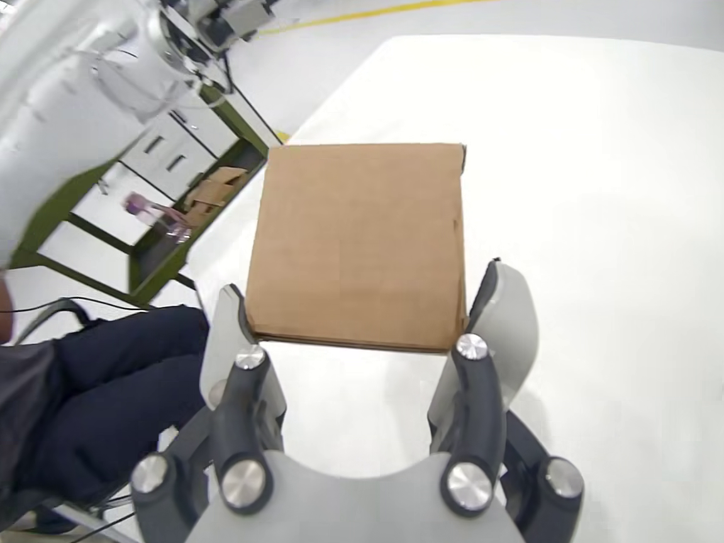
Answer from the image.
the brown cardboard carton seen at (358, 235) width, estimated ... 81 mm.
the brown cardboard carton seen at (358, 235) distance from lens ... 113 mm.
